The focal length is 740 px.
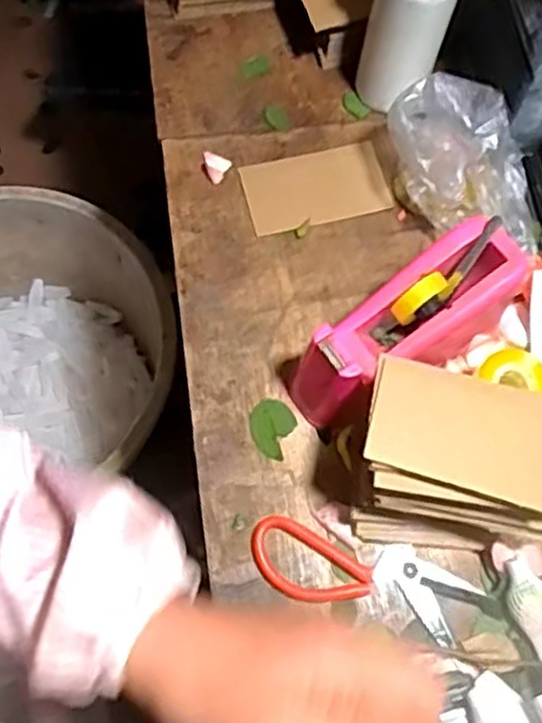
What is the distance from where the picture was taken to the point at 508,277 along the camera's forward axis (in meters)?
0.593

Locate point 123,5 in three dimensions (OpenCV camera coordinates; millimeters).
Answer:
(-265, -639, 1304)

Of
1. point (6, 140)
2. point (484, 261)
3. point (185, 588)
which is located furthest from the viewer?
point (6, 140)

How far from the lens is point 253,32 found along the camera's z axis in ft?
2.589

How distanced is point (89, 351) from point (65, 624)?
3.590 feet

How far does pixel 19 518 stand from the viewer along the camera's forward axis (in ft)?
1.170

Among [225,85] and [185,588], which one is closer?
[185,588]

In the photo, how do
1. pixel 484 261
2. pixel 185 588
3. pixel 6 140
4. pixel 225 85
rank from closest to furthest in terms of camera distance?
pixel 185 588
pixel 484 261
pixel 225 85
pixel 6 140

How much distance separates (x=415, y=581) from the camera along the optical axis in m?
0.600

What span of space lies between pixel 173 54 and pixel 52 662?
645mm

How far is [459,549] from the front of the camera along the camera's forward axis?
0.613 meters

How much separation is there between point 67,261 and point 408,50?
813mm

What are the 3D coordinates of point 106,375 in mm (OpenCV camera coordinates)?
(-310, 24, 1389)

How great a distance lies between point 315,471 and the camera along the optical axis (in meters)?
0.636

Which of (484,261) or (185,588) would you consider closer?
(185,588)

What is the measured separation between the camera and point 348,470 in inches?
24.60

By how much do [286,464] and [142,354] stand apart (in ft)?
2.654

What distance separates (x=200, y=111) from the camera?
0.754 metres

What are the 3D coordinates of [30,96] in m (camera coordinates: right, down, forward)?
(-0.560, -0.618, 1.692)

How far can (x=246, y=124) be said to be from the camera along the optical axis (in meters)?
0.754

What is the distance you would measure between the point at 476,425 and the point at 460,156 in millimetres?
264

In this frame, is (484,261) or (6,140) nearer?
(484,261)

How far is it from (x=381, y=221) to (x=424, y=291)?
0.493 feet
